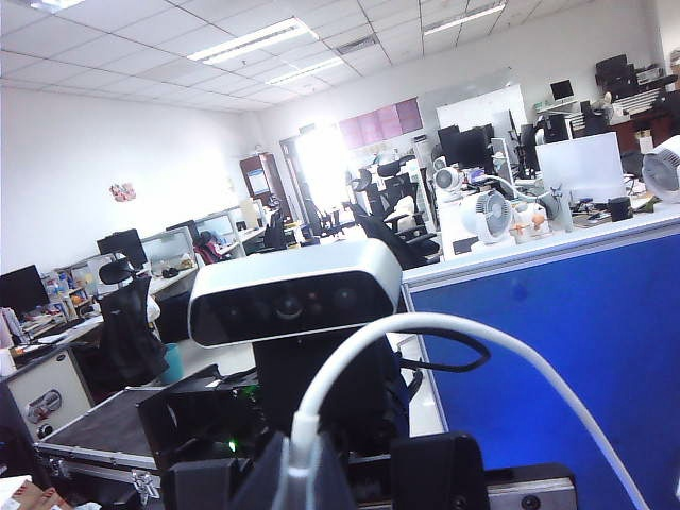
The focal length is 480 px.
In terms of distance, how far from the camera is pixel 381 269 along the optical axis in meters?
0.16

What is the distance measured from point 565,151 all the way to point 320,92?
4756 mm

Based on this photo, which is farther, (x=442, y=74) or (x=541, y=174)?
(x=442, y=74)

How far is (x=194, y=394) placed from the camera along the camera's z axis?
47.3 centimetres

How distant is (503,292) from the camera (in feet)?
1.92

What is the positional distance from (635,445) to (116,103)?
5373 mm

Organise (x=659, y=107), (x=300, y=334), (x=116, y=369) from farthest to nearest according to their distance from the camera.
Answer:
(x=659, y=107) → (x=116, y=369) → (x=300, y=334)

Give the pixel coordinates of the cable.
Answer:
(424, 330)

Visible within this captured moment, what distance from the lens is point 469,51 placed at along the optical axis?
640.4 centimetres

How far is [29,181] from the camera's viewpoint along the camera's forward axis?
3.81m

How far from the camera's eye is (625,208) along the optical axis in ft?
6.89

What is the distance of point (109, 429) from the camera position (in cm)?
209.4

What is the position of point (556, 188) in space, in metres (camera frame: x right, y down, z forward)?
(1.072, -0.331, 2.478)

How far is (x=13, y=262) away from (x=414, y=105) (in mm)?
4917

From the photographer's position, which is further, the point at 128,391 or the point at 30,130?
the point at 30,130

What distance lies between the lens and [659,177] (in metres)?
2.08

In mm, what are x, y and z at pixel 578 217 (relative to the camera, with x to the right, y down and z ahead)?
(1136, -176, 2374)

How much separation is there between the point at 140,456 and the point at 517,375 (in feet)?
5.33
